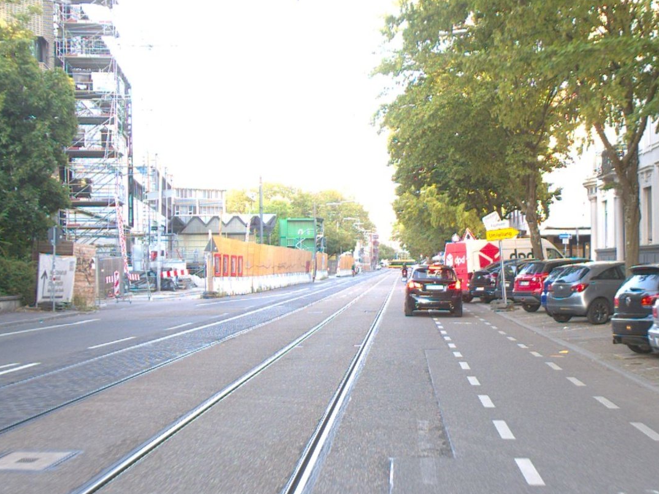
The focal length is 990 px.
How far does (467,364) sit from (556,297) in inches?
399

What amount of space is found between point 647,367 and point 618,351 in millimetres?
2786

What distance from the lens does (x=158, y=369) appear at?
15.2 metres

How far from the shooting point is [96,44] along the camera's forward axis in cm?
6334

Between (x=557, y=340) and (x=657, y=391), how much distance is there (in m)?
7.96

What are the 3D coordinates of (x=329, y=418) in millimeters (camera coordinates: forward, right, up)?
(10110, 0, -1667)

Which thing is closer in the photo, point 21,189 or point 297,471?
point 297,471

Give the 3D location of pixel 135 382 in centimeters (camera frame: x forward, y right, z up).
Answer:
(1352, -260, -174)

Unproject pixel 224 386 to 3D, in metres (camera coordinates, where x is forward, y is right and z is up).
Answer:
(12.98, -1.37, -1.73)

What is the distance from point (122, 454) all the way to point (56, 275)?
1137 inches

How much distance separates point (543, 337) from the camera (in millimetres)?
21468

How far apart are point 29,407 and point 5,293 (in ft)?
87.0

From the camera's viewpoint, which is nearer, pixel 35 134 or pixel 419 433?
pixel 419 433

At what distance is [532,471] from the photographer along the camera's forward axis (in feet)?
24.1

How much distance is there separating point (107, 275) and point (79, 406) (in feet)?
131

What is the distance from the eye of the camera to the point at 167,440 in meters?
9.01

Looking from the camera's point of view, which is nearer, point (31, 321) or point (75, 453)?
point (75, 453)

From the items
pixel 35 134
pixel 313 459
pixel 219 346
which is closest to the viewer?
pixel 313 459

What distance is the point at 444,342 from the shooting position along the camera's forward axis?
65.5 feet

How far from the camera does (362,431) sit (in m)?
9.20

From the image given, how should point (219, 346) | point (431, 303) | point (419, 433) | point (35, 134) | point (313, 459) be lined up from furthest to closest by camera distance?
1. point (35, 134)
2. point (431, 303)
3. point (219, 346)
4. point (419, 433)
5. point (313, 459)

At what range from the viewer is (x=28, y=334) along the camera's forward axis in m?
26.2

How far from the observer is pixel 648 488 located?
6.72 m
